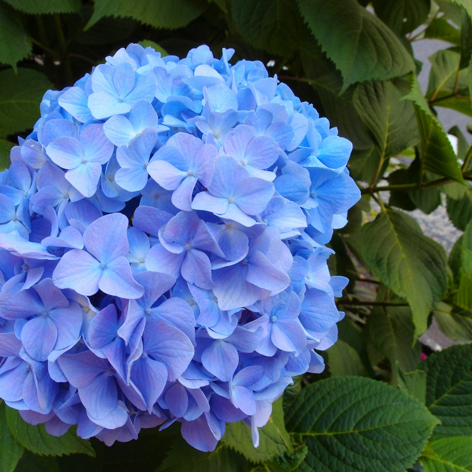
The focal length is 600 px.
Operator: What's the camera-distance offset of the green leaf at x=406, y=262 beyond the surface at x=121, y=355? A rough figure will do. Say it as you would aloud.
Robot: one hundred twenty-three millimetres
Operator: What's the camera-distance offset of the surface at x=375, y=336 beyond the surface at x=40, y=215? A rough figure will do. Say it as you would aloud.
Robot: one hundred fifty-six millimetres
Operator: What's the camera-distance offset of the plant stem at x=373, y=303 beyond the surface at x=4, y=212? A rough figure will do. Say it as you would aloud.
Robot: one hundred seventy-one millimetres
